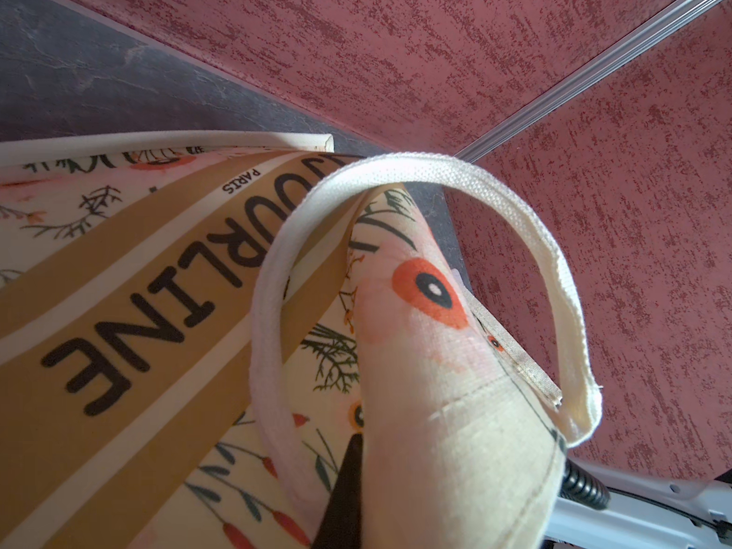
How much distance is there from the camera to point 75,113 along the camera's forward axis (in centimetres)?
30.9

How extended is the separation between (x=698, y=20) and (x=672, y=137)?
0.19 meters

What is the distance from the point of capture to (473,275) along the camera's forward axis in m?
0.85

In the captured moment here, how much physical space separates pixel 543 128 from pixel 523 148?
0.187 feet

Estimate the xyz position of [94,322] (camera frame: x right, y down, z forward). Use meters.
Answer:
(-0.105, 0.017, 0.124)

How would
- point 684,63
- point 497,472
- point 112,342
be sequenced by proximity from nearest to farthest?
point 497,472, point 112,342, point 684,63

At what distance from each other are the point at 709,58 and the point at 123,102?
922 millimetres

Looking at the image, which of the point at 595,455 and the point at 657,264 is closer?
the point at 657,264

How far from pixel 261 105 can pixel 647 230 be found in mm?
746

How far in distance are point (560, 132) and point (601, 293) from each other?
1.164ft

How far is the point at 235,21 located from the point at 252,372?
1.540 ft

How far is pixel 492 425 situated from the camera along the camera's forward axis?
71 mm

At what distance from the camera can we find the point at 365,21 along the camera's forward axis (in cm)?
44.5

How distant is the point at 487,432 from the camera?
70 mm

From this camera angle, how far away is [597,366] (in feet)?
2.16

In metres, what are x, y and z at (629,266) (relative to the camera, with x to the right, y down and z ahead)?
(0.540, -0.016, 0.620)

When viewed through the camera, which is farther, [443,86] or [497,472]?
[443,86]

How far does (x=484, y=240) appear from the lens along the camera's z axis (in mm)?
829

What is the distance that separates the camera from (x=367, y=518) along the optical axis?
0.06 meters

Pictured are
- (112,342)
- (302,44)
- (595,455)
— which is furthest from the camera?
(595,455)

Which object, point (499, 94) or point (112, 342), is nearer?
point (112, 342)

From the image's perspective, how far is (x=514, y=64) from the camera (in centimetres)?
58.8

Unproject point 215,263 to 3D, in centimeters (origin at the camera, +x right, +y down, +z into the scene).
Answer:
(-6.7, -0.5, 14.2)
